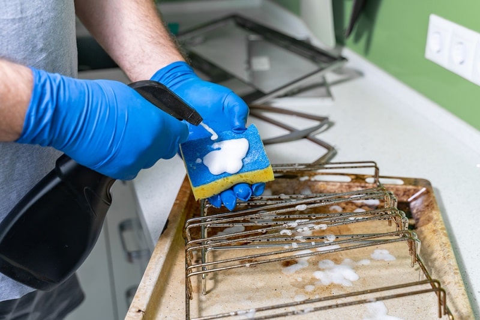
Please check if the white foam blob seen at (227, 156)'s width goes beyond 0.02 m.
yes

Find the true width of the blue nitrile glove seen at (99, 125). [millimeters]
Just about 97 mm.

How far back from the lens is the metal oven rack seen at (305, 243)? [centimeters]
Its depth is about 78.7 cm.

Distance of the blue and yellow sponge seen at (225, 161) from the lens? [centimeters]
The depth is 82.3 cm.

